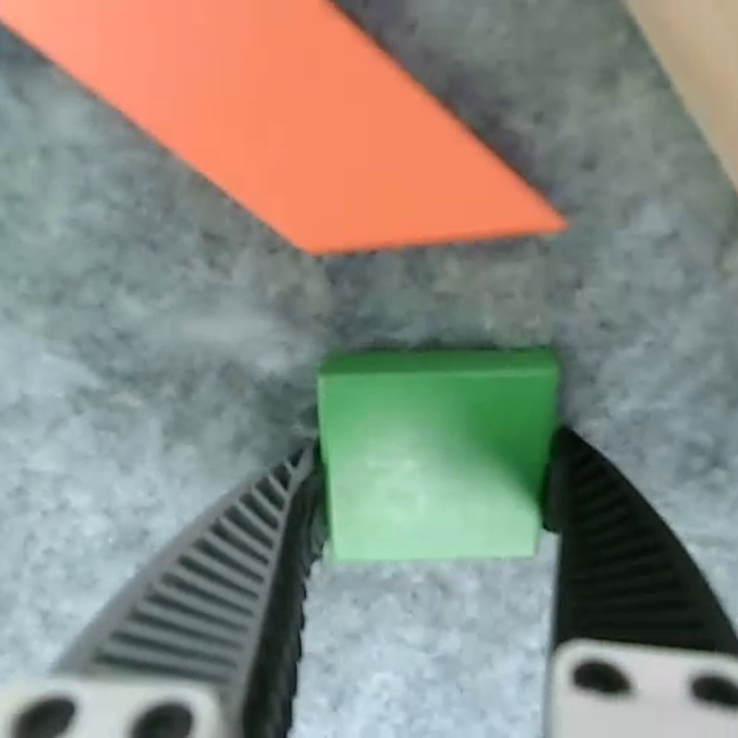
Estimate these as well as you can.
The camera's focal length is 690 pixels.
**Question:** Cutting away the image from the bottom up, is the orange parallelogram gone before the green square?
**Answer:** No

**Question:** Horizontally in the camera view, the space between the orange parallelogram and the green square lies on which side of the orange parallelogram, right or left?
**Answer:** Right

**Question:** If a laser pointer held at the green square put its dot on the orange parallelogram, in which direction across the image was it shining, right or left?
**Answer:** Left

